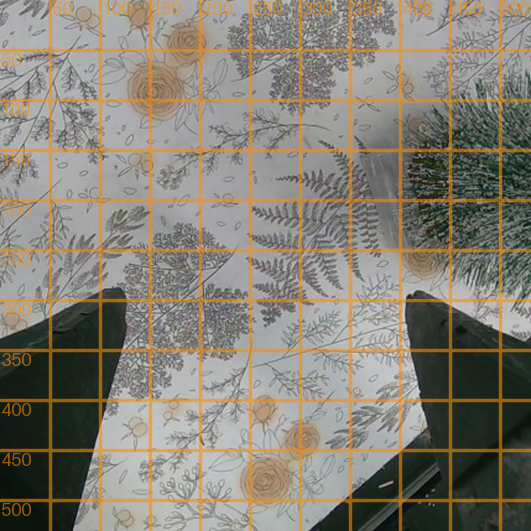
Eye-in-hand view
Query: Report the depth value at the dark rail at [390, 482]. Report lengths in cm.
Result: 39
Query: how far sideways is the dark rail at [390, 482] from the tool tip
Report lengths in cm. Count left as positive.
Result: -10
